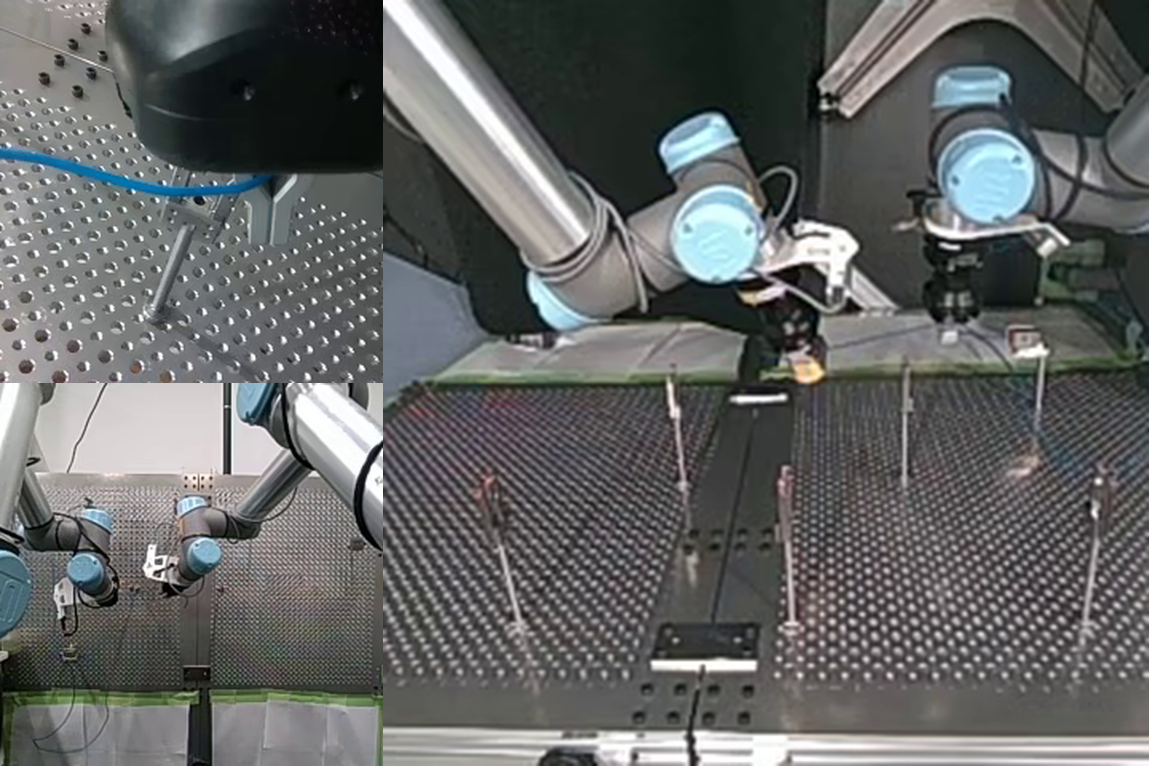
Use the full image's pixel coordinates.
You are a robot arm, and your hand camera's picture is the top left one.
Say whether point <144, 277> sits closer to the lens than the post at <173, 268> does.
No
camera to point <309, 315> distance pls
Approximately 35.4 cm.
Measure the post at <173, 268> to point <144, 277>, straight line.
Looks like 6.6 cm.
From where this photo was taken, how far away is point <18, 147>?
39.1 cm, roughly.
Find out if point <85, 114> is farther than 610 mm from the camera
No
